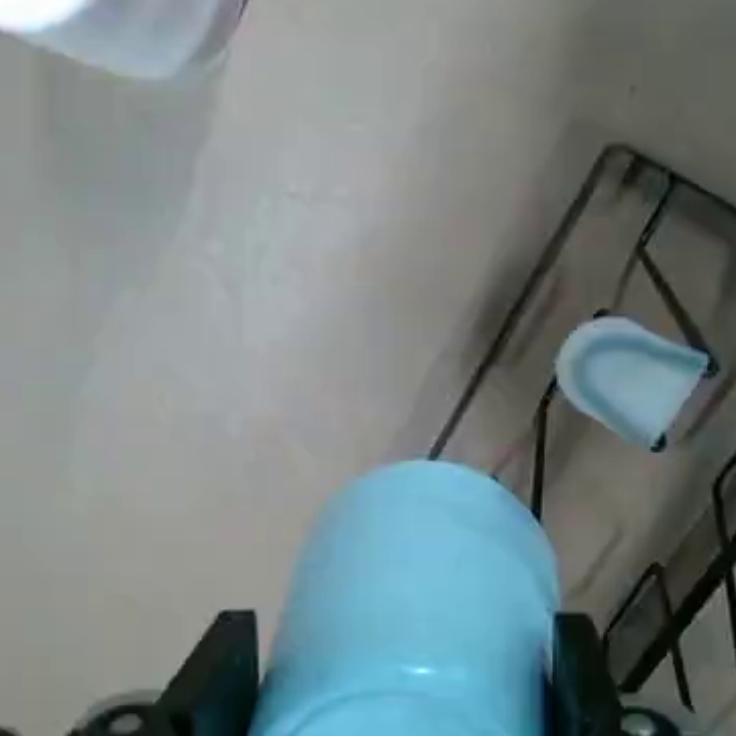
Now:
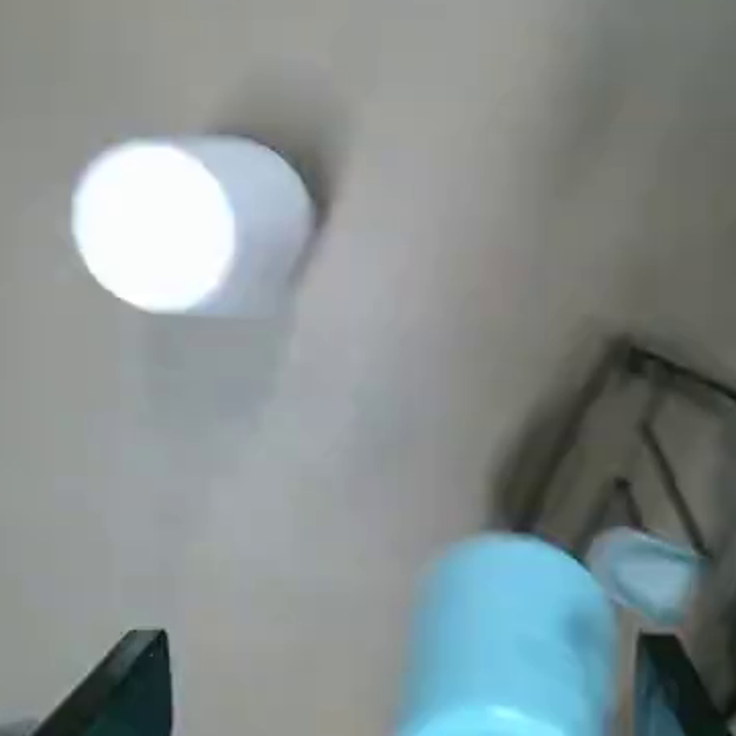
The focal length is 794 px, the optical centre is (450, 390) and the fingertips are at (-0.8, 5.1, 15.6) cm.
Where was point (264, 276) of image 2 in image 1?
[167, 17]
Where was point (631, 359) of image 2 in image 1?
[626, 169]
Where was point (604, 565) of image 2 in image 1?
[578, 356]
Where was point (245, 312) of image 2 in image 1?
[152, 77]
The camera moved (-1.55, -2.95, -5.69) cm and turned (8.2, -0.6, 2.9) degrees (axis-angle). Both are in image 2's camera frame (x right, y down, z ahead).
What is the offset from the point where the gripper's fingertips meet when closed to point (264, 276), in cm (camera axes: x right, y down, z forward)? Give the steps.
In image 1: (167, 17)
Lens distortion: small
With the camera's turn undone = (167, 17) rotated by (-8.2, 0.6, -2.9) degrees = (176, 162)
Parallax in y = 162 - 276 = -114 px
Pixels from centre = 162 - 390 = -228 px
Depth = (focal length * move down - pixels from centre * move ahead) / parallax = (794 * (-2.95) - (-228) * (-5.69)) / (-114) = (-2342.3 - 1297.32) / (-114) = -3639.62 / (-114) = 31.9 cm
Right of the camera = (x - centre x) * depth / focal length = (264 - 450) * 31.9 / 794 = -7.5 cm
Down from the camera = (y - centre y) * depth / focal length = (276 - 390) * 31.9 / 794 = -4.6 cm
Offset = (right, down, depth) - fingertips = (-7.5, -4.6, 31.9) - (-0.8, 5.1, 15.6) = (-6.7, -9.7, 16.3) cm
Between the fingers? no
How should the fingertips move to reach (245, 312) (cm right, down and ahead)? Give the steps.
In image 1: (152, 77)
Lens distortion: small
With the camera's turn undone = (152, 77) rotated by (-8.2, 0.6, -2.9) degrees = (162, 217)
Parallax in y = 217 - 312 = -95 px
Pixels from centre = 217 - 390 = -173 px
Depth = (focal length * move down - pixels from centre * move ahead) / parallax = (794 * (-2.95) - (-173) * (-5.69)) / (-95) = (-2342.3 - 984.37) / (-95) = -3326.67 / (-95) = 35.0 cm
Right of the camera = (x - centre x) * depth / focal length = (245 - 450) * 35.0 / 794 = -9.0 cm
Down from the camera = (y - centre y) * depth / focal length = (312 - 390) * 35.0 / 794 = -3.4 cm
Offset = (right, down, depth) - fingertips = (-9.0, -3.4, 35.0) - (-0.8, 5.1, 15.6) = (-8.2, -8.5, 19.4) cm
Between the fingers? no
